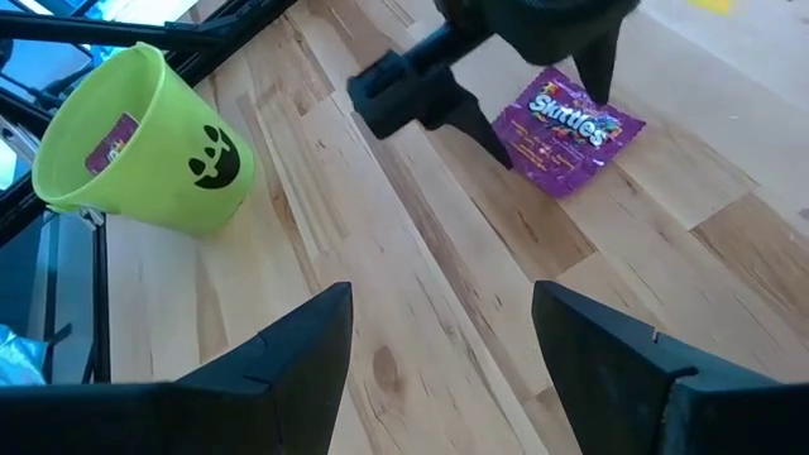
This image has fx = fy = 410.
Work out how far left or right the purple packet at (x=563, y=134) is from the claw.

Right 3.5 inches

What forward distance along the gripper's axis separates the fingertips from the purple packet at (x=563, y=134)?

7.2 inches

Determine how far the end effector tips are from the lime green bucket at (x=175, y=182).

12.0 inches

